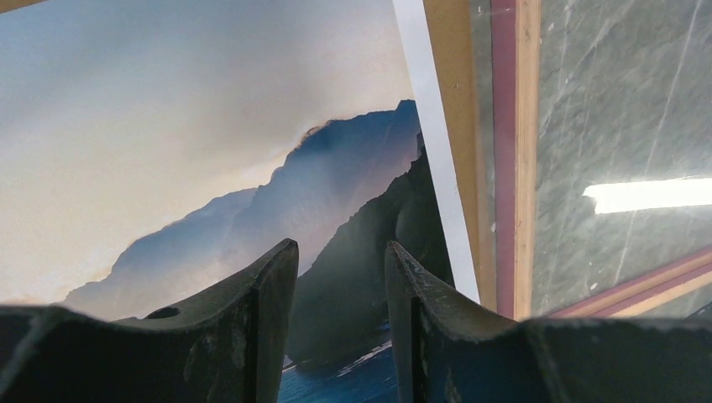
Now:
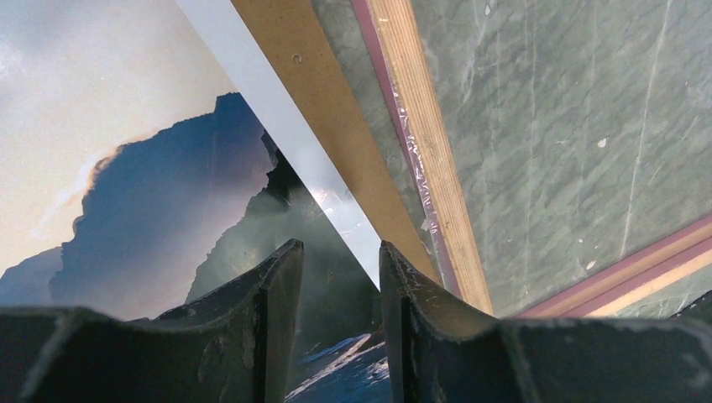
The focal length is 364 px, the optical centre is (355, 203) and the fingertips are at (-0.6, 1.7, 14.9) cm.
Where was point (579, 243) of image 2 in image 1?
[589, 266]
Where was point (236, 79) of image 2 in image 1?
[416, 91]
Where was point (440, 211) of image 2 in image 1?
[518, 212]
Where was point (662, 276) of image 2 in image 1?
[646, 301]
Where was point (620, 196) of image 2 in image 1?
[621, 232]
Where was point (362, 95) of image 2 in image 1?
[482, 120]
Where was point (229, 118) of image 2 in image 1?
[402, 116]
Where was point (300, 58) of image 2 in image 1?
[456, 86]
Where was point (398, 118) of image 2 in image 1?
[499, 141]
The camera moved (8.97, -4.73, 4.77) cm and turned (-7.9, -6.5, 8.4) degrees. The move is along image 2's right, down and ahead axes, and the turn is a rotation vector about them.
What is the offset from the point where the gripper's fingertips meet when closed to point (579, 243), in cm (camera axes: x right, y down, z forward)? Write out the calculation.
In image 1: (589, 266)
Lens distortion: small
With the camera's turn undone = (589, 266) rotated by (7.9, 6.5, -8.4) degrees = (654, 178)
Disparity in x = 654 - 579 = 75 px
Pixels from centre = 654 - 355 = 299 px
Depth = (focal length · move right - pixels from centre · move ahead) / disparity = (364 · 8.97 - 299 · 4.77) / 75 = (3265.08 - 1426.23) / 75 = 1838.85 / 75 = 24.5 cm
Right of the camera ≈ 15.3 cm
Down from the camera ≈ 2.7 cm
From the fingertips = (right, down, depth) - fingertips = (15.3, 2.7, 24.5) - (-0.6, 1.7, 14.9) = (15.9, 1.0, 9.6) cm
Between the fingers? no
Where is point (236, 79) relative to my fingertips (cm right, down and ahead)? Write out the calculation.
In image 1: (416, 91)
Lens distortion: small
With the camera's turn undone = (416, 91) rotated by (7.9, 6.5, -8.4) degrees = (442, 18)
Disparity in x = 442 - 236 = 206 px
Pixels from centre = 442 - 355 = 87 px
Depth = (focal length · move right - pixels from centre · move ahead) / disparity = (364 · 8.97 - 87 · 4.77) / 206 = (3265.08 - 414.99) / 206 = 2850.09 / 206 = 13.8 cm
Right of the camera = (x - centre x) · depth / focal length = (236 - 355) · 13.8 / 364 = -4.5 cm
Down from the camera = (y - centre y) · depth / focal length = (79 - 203) · 13.8 / 364 = -4.7 cm
From the fingertips = (right, down, depth) - fingertips = (-4.5, -4.7, 13.8) - (-0.6, 1.7, 14.9) = (-3.9, -6.4, -1.1) cm
Between the fingers? no
